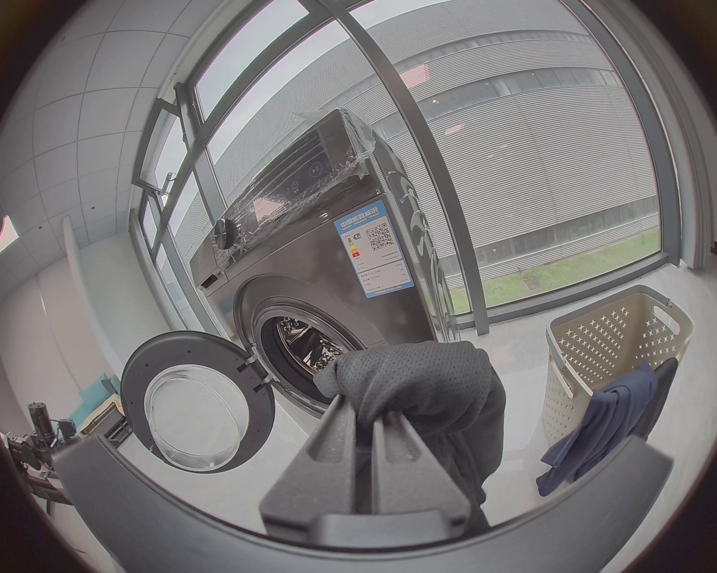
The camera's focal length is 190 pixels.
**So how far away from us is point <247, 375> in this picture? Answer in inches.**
18.1 in

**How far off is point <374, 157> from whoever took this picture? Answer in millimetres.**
198 mm

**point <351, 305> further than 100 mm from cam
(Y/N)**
Y

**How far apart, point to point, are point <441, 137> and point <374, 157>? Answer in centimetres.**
83.9 cm

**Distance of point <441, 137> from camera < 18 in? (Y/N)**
N

